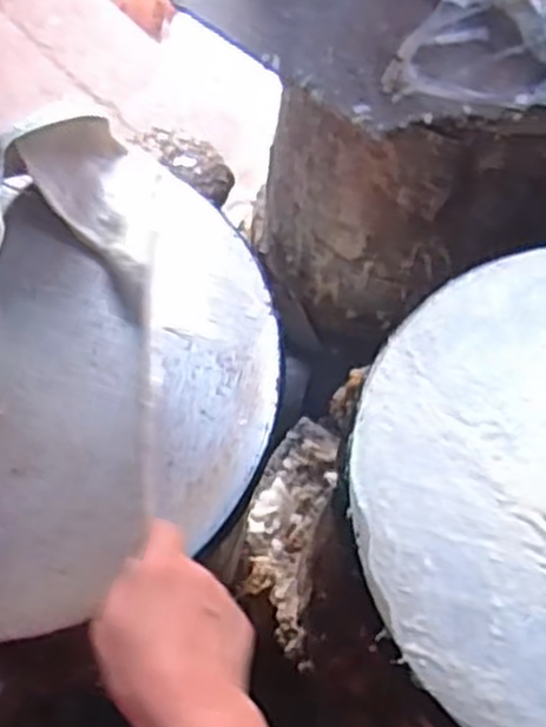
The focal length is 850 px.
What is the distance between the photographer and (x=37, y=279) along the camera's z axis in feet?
1.968

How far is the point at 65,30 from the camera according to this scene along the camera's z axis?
191.5 centimetres

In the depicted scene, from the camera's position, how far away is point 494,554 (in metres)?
0.523

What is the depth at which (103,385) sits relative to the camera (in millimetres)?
559

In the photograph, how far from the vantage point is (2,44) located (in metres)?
1.955

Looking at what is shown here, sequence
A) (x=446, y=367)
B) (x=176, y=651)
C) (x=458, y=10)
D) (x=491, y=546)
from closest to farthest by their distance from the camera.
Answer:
(x=176, y=651), (x=491, y=546), (x=446, y=367), (x=458, y=10)

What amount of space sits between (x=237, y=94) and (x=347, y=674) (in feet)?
4.809

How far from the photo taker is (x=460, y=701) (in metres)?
0.497

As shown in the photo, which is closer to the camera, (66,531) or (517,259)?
(66,531)

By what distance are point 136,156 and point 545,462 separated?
1.181 ft

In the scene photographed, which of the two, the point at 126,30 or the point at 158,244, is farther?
the point at 126,30

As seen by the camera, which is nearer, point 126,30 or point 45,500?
point 45,500

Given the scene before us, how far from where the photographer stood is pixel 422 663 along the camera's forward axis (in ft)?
1.651

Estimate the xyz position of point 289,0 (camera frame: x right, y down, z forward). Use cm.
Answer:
(1.2, -29.7, 73.1)

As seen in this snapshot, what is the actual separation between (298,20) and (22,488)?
1.451 ft

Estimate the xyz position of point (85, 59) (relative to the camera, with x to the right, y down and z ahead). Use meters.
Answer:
(-0.413, -0.664, 1.911)

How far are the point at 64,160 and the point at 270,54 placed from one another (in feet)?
0.656

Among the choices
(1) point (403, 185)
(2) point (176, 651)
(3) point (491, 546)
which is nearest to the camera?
(2) point (176, 651)

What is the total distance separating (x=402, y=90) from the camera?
0.703 metres

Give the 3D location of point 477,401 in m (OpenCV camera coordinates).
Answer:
(0.133, 0.026, 0.568)

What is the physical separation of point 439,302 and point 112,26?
1.571m

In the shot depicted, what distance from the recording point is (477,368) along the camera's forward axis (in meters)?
0.579

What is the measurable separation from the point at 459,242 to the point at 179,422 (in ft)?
1.393
